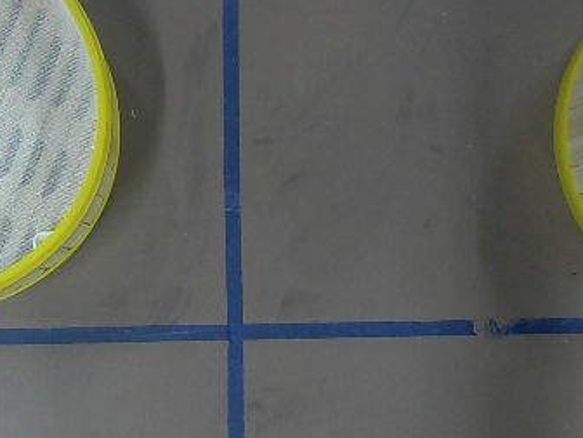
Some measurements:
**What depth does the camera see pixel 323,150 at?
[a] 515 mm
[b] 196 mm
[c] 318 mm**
a

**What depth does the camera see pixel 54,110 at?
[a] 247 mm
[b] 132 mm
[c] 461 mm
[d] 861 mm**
c

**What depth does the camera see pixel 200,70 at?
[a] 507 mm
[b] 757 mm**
a

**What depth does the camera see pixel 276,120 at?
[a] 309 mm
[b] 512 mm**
b

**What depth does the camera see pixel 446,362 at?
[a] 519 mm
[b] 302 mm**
a

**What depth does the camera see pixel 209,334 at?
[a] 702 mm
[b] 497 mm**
b

